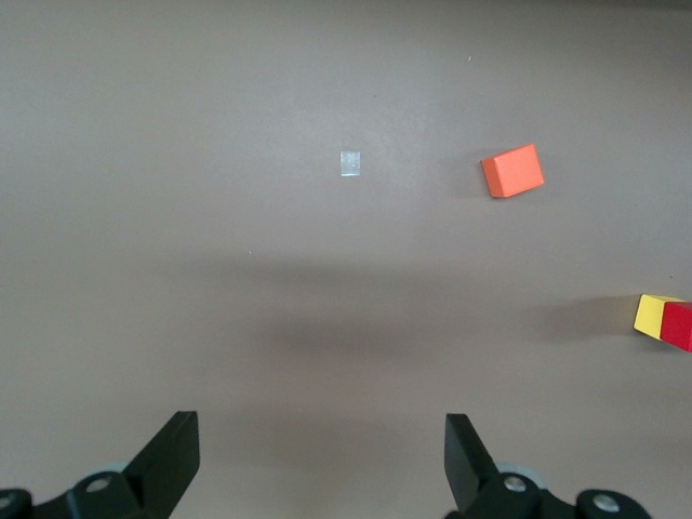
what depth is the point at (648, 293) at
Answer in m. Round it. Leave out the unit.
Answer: 0.56
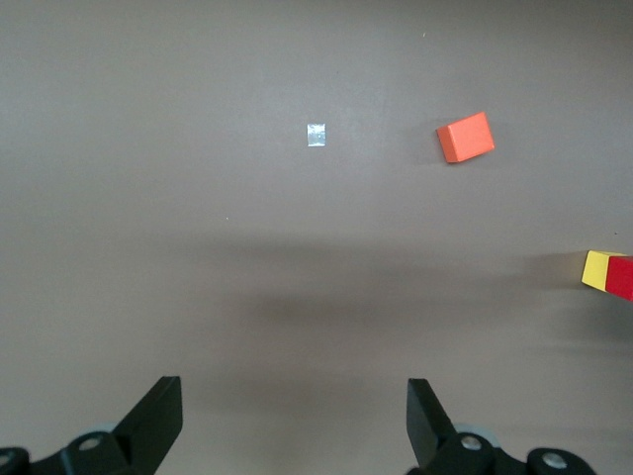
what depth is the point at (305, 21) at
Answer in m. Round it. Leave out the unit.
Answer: 0.51
